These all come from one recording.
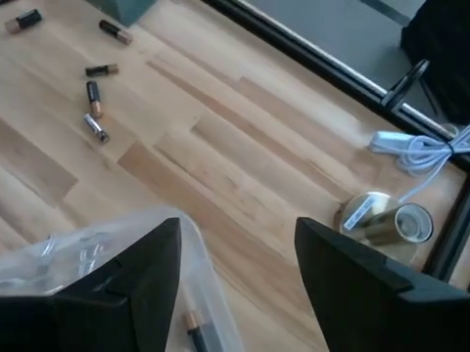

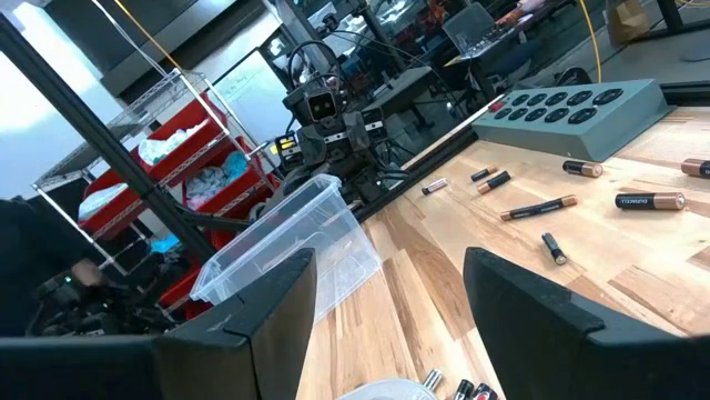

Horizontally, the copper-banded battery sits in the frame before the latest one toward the left.
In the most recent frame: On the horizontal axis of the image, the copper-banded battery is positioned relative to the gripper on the right.
